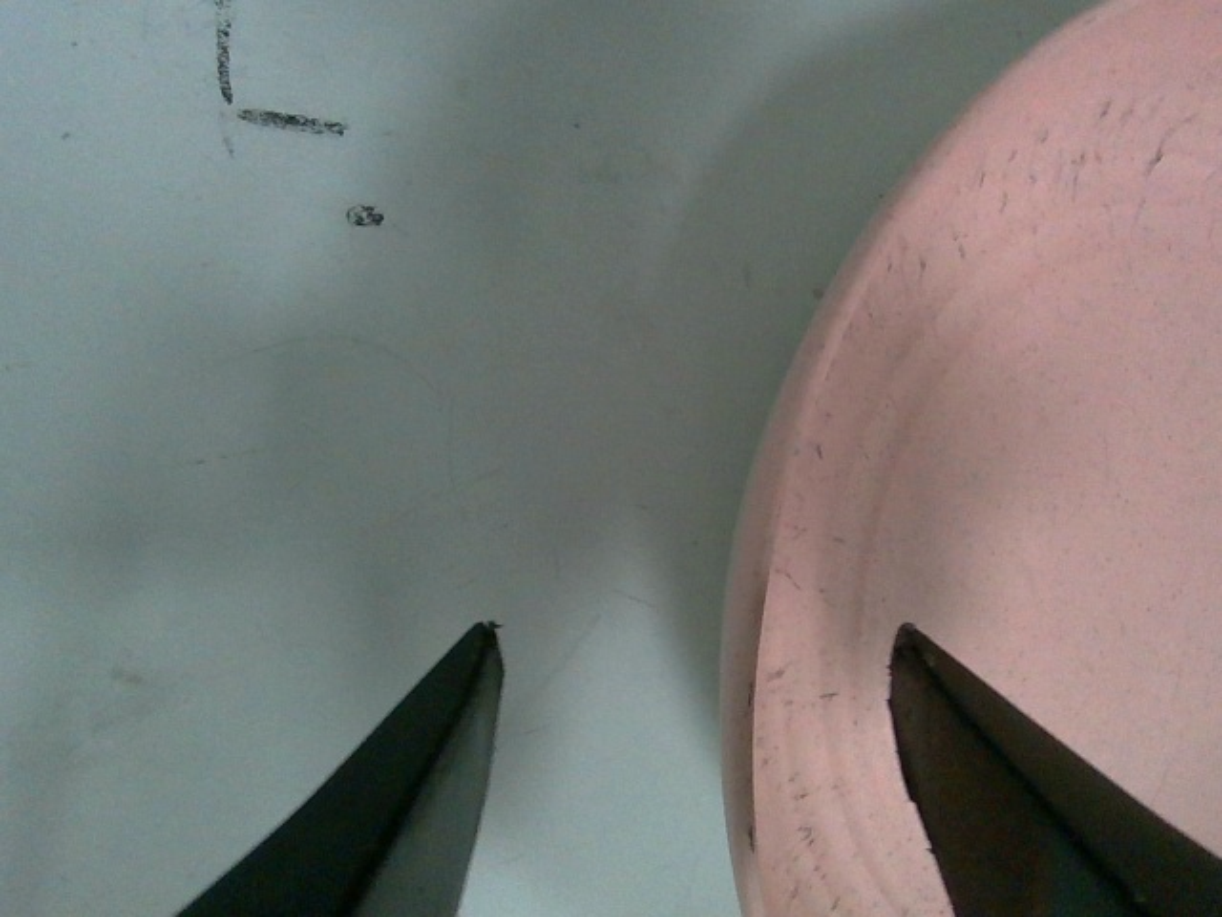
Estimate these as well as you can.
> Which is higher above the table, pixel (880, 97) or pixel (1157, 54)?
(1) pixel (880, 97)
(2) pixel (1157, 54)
2
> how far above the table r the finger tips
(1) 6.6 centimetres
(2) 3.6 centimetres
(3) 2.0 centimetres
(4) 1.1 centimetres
2
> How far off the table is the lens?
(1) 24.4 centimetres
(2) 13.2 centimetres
2
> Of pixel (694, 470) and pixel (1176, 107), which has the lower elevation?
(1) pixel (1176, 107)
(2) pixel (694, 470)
2
